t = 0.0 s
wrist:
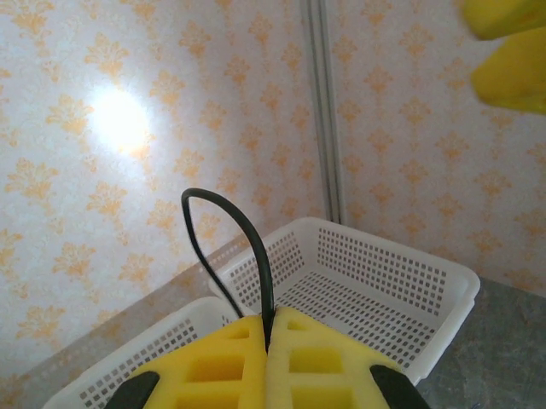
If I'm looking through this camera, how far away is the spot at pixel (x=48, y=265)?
about 44.7 centimetres
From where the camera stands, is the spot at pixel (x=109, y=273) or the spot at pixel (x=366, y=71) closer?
the spot at pixel (x=109, y=273)
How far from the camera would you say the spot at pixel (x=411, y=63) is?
about 59.8 centimetres
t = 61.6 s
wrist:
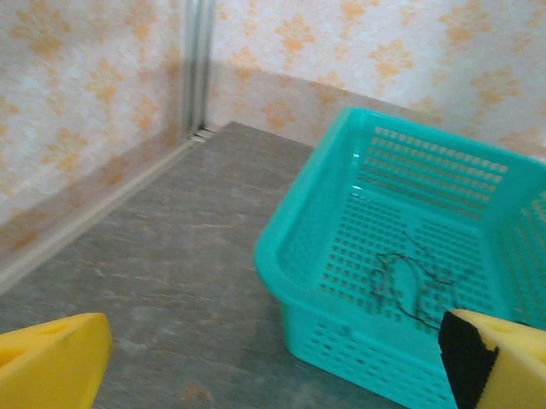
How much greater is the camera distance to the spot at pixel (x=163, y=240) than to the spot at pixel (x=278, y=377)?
about 8.8 centimetres
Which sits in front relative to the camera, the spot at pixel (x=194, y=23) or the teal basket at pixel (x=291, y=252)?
the teal basket at pixel (x=291, y=252)
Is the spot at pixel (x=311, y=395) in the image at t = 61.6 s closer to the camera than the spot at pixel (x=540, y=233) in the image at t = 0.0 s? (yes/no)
yes
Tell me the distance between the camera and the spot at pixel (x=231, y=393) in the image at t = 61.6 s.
about 22.7 centimetres
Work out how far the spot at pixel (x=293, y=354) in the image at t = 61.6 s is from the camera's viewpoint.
about 25.0 centimetres
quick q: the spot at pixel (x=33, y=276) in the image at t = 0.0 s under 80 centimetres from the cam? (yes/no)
yes
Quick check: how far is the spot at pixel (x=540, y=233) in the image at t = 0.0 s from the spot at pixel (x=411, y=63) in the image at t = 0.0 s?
about 37.0 centimetres
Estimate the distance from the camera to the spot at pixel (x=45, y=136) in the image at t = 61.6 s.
about 33.8 centimetres
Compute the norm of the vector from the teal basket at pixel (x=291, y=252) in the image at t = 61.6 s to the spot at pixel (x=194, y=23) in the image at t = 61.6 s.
about 42.2 centimetres
